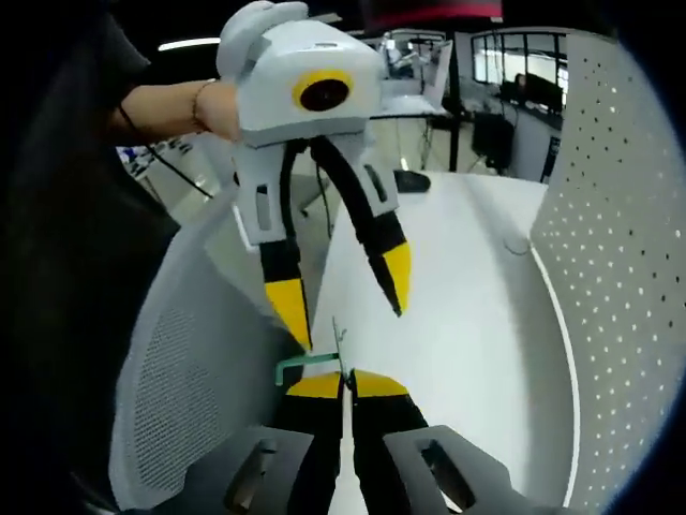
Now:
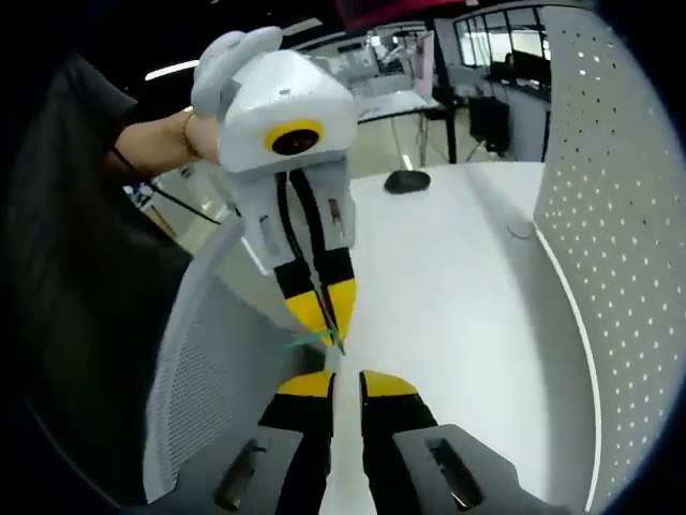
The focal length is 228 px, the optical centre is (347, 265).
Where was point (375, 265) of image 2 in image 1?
hidden
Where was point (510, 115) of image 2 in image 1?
[515, 135]
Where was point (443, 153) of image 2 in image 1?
[443, 162]
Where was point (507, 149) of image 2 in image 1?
[507, 167]
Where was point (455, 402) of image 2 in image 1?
[437, 409]
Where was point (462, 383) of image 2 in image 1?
[446, 390]
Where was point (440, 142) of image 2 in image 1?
[442, 150]
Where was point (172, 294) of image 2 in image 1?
[154, 263]
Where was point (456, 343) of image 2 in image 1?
[443, 349]
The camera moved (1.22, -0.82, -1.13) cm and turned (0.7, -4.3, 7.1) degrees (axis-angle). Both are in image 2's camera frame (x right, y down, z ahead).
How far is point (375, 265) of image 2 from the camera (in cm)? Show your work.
Match in image 1: hidden, so can't triangulate
Depth: about 35.2 cm
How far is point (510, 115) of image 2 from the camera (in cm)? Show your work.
Match in image 1: (515, 135)
Lens distortion: too large to triangulate
Depth: about 138.5 cm
